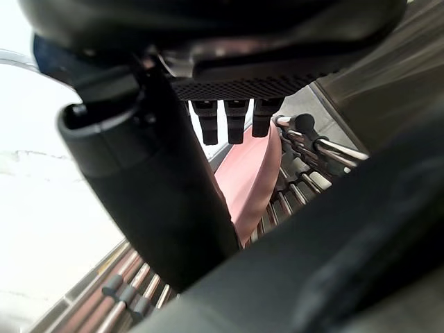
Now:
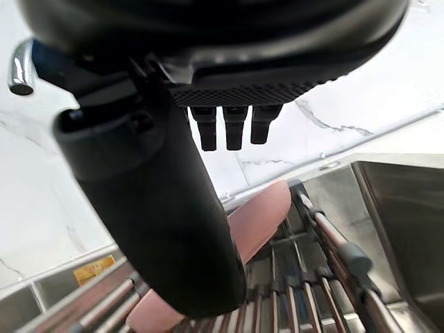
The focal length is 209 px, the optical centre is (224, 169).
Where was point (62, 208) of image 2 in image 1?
[59, 231]
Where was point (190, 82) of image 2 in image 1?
on the gripper
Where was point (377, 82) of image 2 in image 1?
hidden
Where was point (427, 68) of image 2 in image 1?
out of view
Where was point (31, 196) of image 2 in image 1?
[24, 232]
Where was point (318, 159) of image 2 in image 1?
hidden
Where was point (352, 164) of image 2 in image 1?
hidden
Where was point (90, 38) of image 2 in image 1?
on the gripper
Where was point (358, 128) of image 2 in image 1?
hidden
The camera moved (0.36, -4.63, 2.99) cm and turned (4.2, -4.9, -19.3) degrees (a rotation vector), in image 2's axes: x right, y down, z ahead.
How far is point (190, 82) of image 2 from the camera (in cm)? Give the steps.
Match in image 1: it moves with the camera, so can't triangulate
Estimated depth ≈ 5.7 cm
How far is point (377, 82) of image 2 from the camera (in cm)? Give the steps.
Match in image 1: hidden, so can't triangulate
Estimated depth ≈ 38.2 cm
